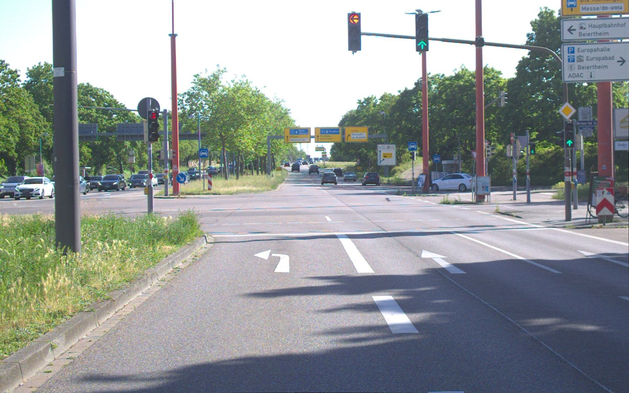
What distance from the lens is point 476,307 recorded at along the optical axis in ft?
42.2

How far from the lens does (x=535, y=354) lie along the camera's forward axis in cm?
958

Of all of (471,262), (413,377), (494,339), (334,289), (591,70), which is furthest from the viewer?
(591,70)

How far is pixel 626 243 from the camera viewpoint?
24.1 meters

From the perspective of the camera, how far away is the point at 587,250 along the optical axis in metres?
22.0

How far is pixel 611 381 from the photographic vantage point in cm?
843

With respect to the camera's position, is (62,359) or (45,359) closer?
(45,359)

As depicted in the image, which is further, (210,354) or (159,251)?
(159,251)

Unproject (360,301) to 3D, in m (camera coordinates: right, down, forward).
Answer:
(0.58, 1.29, 13.36)

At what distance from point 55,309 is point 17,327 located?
1.13 meters

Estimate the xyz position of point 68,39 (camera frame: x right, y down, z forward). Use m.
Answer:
(-3.16, -1.97, 14.54)

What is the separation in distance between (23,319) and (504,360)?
422 cm

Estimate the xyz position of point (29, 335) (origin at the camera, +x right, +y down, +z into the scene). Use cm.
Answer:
(-232, 117, 922)

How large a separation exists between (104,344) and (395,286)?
19.4 ft

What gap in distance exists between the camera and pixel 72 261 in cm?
1259

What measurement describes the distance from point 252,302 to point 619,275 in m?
6.59

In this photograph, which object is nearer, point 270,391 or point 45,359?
point 270,391

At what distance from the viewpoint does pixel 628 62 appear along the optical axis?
32854 millimetres

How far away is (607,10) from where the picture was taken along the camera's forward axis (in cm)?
3292

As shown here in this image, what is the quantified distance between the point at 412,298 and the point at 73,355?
5.30 m

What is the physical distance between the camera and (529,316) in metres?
12.0

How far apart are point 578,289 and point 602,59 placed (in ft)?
64.0

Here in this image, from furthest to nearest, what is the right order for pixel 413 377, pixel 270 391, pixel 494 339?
pixel 494 339 > pixel 413 377 > pixel 270 391
